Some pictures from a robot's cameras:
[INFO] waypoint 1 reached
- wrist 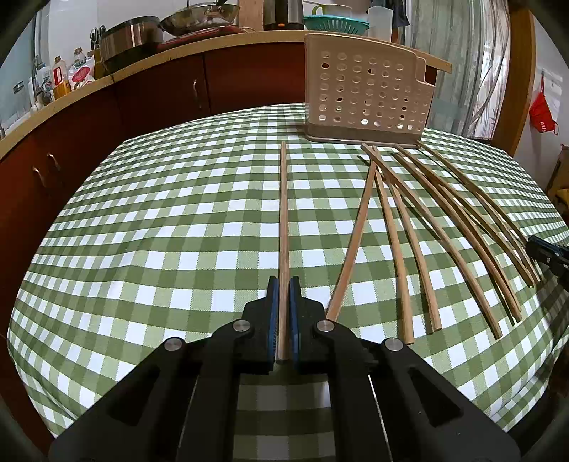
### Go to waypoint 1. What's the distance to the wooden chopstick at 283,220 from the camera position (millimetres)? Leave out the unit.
169

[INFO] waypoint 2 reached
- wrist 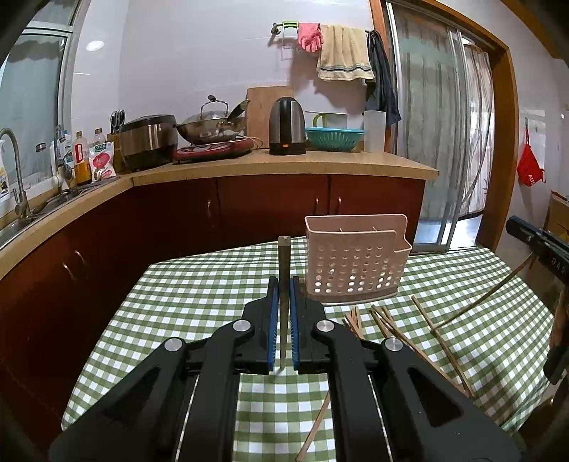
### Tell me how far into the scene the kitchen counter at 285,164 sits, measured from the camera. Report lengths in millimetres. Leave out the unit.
645

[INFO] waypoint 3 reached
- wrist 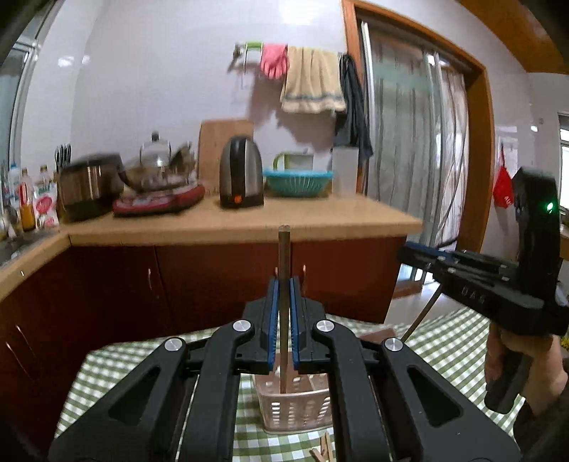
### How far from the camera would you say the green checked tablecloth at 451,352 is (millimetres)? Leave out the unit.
312

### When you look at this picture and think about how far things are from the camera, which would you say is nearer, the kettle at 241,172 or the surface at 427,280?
kettle at 241,172

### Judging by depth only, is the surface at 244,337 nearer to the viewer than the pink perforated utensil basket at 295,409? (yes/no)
Yes.

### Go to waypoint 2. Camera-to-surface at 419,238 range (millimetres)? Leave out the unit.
1627

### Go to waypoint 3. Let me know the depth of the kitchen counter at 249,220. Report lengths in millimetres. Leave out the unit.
567

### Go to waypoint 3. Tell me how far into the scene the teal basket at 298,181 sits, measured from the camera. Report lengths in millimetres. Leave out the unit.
795

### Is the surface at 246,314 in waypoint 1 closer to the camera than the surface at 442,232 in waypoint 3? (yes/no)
Yes.

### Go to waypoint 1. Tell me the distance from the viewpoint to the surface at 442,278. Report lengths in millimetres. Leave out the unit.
128

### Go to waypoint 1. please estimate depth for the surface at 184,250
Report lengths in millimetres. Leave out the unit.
152

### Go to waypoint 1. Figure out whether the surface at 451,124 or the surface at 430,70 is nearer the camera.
surface at 430,70

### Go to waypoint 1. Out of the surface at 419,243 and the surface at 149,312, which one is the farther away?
surface at 419,243

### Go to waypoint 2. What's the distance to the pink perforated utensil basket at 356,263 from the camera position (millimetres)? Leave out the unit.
332

